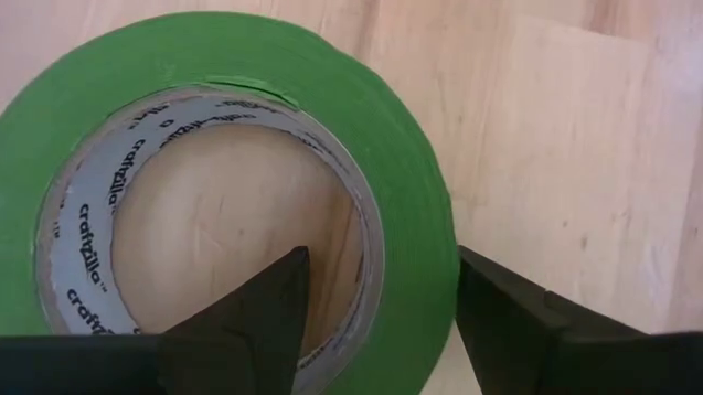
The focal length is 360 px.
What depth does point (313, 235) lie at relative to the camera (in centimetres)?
11.1

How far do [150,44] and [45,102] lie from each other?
2.9cm

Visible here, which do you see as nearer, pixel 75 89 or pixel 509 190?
pixel 75 89

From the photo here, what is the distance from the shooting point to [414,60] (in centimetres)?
11.7

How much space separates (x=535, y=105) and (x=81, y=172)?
0.14 metres

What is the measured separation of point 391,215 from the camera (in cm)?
8.8

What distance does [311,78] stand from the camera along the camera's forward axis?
0.09m

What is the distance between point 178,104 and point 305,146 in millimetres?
38

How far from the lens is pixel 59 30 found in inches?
4.37

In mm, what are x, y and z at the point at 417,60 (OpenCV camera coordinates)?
(22, -45, 117)

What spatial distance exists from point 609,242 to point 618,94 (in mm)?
50

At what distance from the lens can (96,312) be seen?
0.10m

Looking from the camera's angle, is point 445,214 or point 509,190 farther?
point 509,190

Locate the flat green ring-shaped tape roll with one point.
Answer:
(406,220)

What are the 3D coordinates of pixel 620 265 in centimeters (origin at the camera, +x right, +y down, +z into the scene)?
(8.8, 2.2, 11.7)

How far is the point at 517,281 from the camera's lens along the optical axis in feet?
0.26

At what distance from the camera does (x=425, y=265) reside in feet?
0.29

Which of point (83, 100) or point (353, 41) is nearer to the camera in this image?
point (83, 100)
